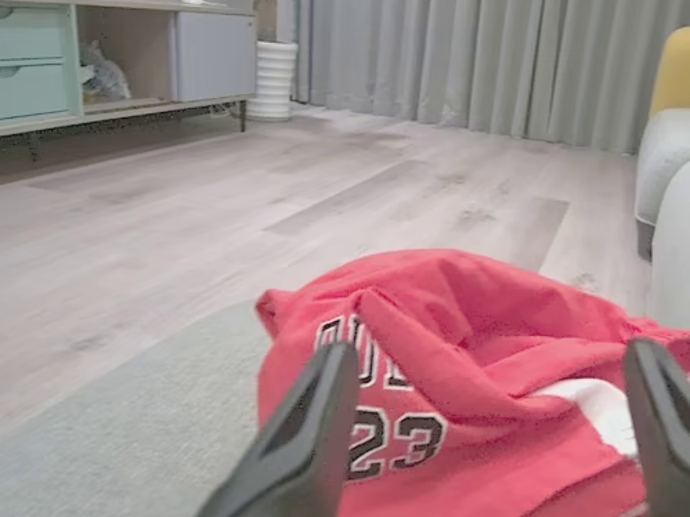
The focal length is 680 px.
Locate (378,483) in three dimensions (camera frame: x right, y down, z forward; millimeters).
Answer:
(11, 74, 219)

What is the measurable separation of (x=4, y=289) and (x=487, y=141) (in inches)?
98.57

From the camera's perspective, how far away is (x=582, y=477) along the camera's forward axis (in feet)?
0.647

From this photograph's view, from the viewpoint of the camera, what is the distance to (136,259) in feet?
5.234

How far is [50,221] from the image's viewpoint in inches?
71.07

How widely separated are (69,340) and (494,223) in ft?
4.006

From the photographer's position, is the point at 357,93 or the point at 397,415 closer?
the point at 397,415

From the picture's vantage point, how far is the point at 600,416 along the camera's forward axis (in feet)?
0.709

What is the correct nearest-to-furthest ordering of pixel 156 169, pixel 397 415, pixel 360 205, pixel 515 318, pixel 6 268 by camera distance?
1. pixel 397 415
2. pixel 515 318
3. pixel 6 268
4. pixel 360 205
5. pixel 156 169

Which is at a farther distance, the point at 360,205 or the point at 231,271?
the point at 360,205

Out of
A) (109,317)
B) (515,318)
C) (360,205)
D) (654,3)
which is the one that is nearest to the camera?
(515,318)

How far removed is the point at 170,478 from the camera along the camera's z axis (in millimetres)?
303

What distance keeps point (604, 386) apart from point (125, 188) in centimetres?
205.5

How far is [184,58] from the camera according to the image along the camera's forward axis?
8.577 feet

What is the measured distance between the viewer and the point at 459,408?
21.2 centimetres

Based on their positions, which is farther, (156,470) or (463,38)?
(463,38)

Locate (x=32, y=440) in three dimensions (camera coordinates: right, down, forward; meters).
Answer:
(-0.142, 0.085, 0.338)

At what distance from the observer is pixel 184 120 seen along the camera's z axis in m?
3.206

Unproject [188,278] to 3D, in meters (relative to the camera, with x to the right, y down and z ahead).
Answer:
(-0.314, 0.045, 1.496)

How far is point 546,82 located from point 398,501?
142.46 inches

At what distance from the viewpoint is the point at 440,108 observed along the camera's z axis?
12.404ft

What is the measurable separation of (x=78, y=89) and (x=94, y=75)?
329 mm

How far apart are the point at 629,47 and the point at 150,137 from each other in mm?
2309
